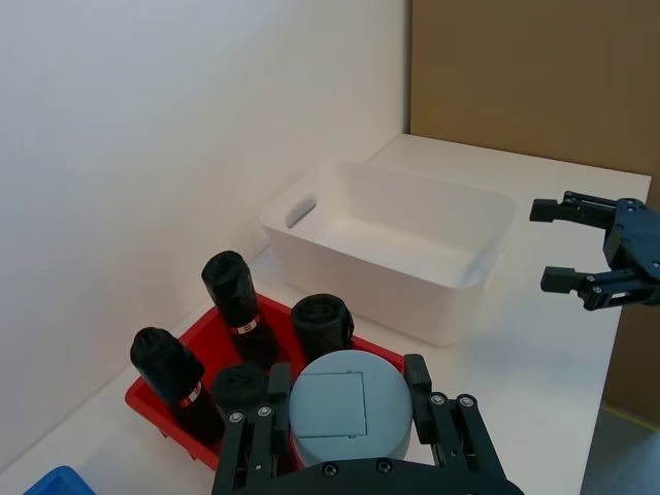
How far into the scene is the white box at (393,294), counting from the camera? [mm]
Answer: 461mm
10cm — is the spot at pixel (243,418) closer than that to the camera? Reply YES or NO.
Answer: NO
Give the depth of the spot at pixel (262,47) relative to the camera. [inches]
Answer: 21.6in
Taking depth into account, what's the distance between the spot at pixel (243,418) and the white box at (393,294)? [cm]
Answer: 32.1cm
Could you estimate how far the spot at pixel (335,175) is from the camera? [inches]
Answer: 25.7in
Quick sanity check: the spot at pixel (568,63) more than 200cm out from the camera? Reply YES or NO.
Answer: NO
